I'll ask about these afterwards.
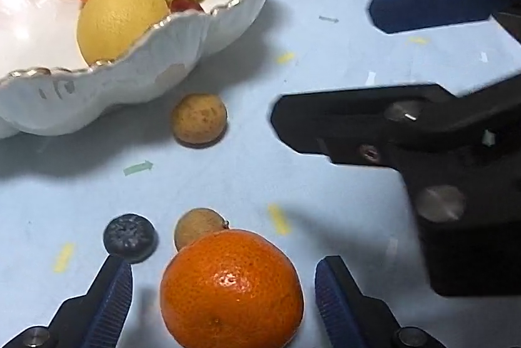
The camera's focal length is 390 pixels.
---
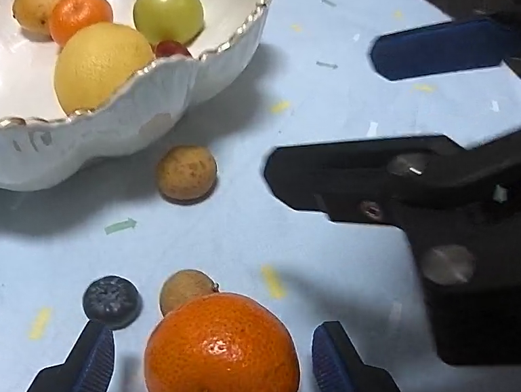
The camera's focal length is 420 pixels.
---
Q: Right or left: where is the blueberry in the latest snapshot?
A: left
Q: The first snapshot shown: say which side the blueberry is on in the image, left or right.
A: left
